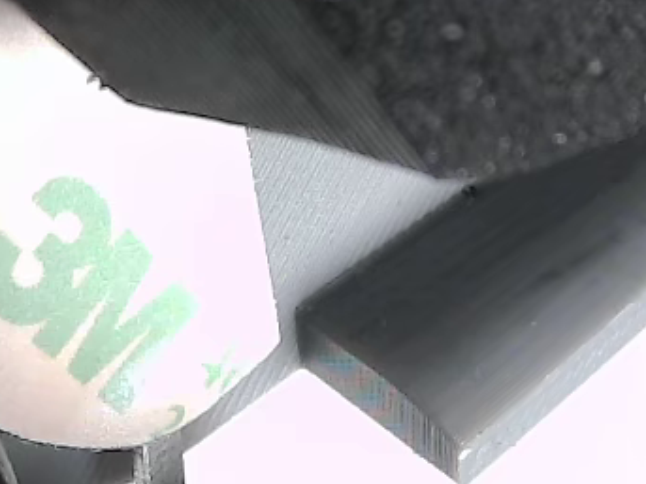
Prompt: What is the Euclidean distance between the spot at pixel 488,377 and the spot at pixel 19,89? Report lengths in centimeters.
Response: That's roughly 5.3 cm.

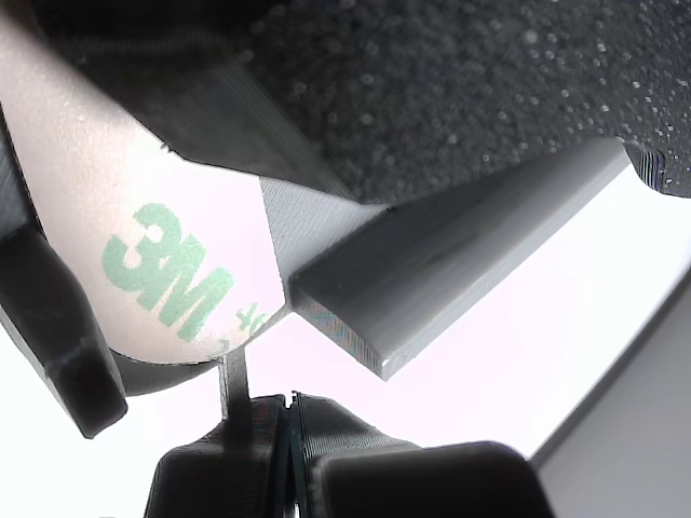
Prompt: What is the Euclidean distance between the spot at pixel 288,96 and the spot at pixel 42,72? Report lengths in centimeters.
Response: That's roughly 3.4 cm.

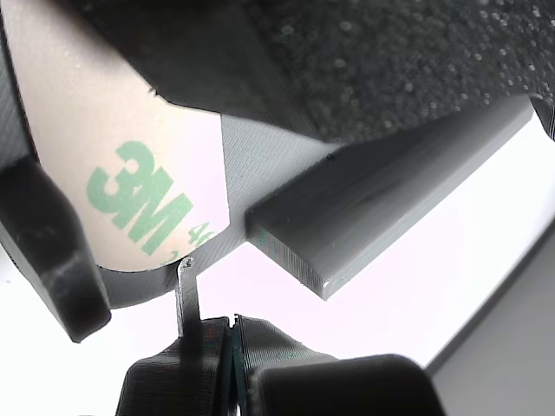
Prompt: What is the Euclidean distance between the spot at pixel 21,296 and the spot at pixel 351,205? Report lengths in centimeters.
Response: That's roughly 6.6 cm.

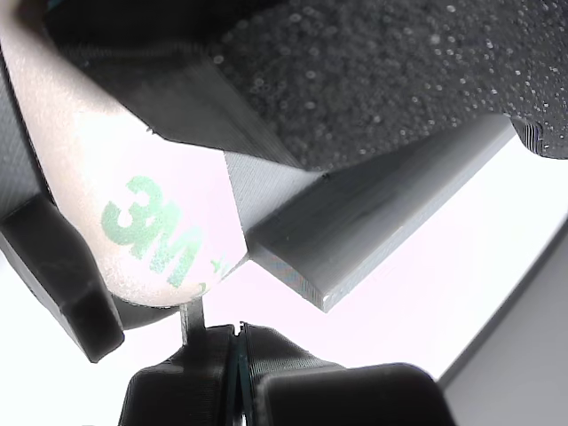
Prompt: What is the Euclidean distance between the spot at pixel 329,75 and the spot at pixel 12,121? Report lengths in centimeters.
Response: That's roughly 4.4 cm.

